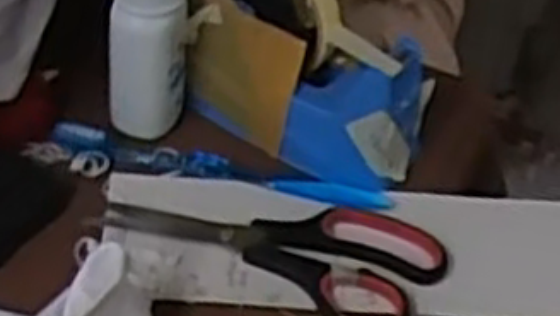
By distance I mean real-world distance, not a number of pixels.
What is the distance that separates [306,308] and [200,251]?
0.201 feet

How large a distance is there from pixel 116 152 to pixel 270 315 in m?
0.13

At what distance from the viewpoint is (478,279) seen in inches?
23.44

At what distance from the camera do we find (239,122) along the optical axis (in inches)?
25.41

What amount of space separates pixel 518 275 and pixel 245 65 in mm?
179

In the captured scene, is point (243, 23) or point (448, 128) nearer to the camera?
point (243, 23)

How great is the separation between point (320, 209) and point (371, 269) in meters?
0.05

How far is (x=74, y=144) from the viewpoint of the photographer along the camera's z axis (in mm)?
621

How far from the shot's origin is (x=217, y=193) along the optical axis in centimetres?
61.5

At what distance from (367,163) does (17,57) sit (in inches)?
7.59

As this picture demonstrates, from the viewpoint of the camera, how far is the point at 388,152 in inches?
24.34

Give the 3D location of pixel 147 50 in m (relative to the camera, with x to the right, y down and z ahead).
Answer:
(-0.069, -0.056, 0.601)

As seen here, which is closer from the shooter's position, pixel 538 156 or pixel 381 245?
pixel 381 245

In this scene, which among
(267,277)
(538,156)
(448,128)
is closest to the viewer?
(267,277)

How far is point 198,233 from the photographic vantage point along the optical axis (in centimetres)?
59.6

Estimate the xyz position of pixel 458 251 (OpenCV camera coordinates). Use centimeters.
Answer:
(9.2, 4.8, 60.5)

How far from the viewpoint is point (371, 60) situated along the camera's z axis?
1.957 ft

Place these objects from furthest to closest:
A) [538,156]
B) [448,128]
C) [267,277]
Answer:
[538,156] → [448,128] → [267,277]

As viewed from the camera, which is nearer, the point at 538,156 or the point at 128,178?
the point at 128,178

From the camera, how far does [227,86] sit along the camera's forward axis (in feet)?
2.09

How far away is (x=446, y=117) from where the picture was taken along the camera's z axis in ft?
2.24

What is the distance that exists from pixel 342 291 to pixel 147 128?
14.3 cm

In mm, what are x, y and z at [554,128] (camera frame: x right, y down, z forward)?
(416, -44, 1802)
